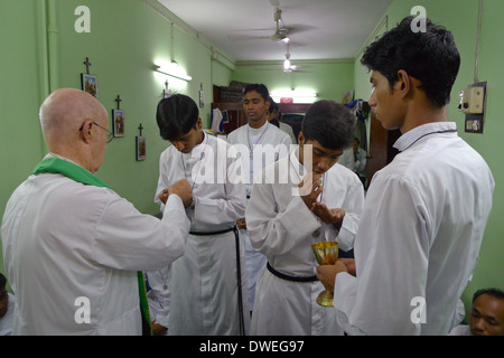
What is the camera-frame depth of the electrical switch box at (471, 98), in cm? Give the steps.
Edges: (473, 85), (473, 114)
Real span across the view ≈ 16.6 cm
Span in the image = 114 - 85 = 29 px
Focal length ≈ 350 px
Depth = focal length * real span / span in the image = 350 * 16.6 / 29 = 200.3 cm
